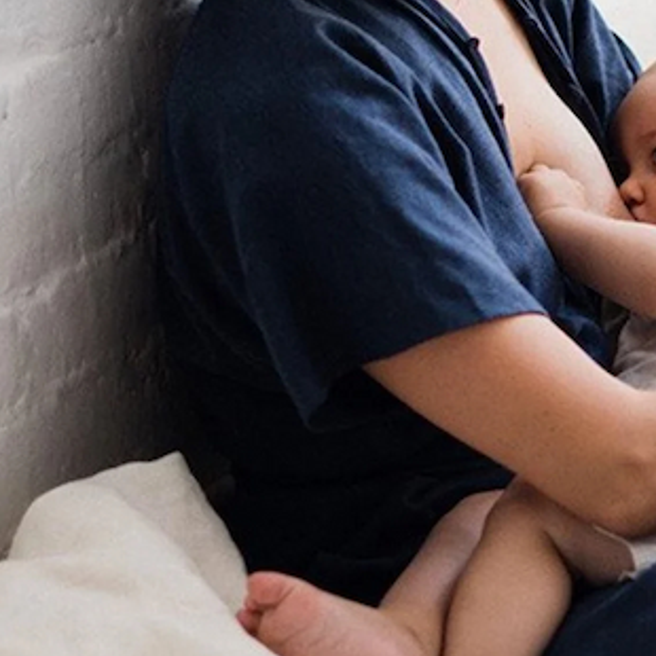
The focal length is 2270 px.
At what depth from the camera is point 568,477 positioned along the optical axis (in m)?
1.45

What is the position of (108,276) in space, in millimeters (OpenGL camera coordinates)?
(-164, 39, -1704)

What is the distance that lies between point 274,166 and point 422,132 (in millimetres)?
108

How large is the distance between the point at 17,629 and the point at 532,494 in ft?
1.15

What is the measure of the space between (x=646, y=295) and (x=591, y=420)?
18cm

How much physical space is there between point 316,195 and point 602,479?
0.26 meters

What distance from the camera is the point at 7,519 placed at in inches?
65.0

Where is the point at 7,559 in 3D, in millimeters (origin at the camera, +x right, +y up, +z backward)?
(-220, -159, -1563)

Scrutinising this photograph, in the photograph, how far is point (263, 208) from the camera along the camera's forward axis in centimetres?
145

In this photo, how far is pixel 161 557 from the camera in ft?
5.00

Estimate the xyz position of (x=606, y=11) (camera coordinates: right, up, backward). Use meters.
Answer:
(0.30, 0.34, -2.41)

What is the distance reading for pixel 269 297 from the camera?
1450 mm

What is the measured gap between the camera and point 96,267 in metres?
1.69

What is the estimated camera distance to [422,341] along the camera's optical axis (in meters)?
1.43

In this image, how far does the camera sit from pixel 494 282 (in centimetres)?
143

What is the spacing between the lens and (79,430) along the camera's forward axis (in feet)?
5.61

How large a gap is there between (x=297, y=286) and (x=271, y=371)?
0.14m
